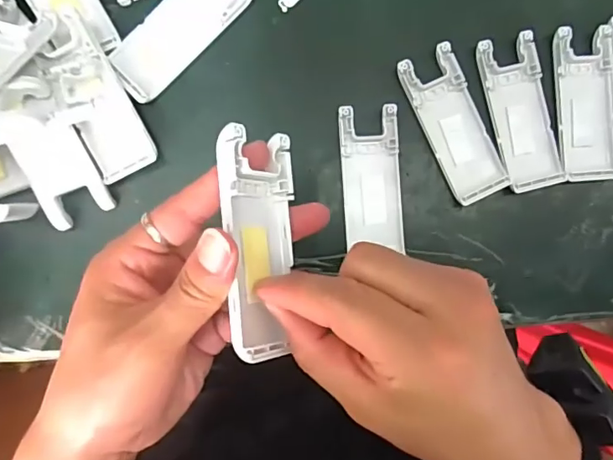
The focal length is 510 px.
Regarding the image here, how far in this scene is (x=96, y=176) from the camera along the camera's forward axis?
33.8 centimetres

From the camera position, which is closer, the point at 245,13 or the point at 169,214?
the point at 169,214

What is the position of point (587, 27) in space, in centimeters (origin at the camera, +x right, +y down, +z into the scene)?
(19.6, -14.2, 34.1)

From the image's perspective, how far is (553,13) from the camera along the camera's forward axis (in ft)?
1.12

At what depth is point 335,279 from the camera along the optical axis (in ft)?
0.66

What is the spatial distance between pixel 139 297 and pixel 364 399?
10.9 centimetres

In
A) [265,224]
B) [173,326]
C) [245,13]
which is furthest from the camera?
[245,13]

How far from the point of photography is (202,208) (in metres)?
0.24

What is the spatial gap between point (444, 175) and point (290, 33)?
0.14m

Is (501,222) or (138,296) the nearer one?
(138,296)

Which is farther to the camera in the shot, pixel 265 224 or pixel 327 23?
pixel 327 23

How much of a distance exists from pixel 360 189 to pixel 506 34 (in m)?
0.15

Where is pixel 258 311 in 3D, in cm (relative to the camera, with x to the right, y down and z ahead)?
(-2.1, 3.7, 23.3)

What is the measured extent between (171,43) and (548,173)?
26.8 centimetres

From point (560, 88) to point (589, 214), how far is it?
91 mm

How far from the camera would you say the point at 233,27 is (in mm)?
342

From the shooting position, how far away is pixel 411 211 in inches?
13.47

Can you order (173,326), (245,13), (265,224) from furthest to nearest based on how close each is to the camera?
(245,13)
(265,224)
(173,326)

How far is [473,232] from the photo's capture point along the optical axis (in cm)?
34.5

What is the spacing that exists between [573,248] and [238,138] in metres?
0.25

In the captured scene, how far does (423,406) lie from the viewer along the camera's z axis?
0.19 meters

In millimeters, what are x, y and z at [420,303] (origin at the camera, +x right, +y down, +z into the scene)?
(45, 29, 196)

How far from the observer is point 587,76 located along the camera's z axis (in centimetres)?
34.1
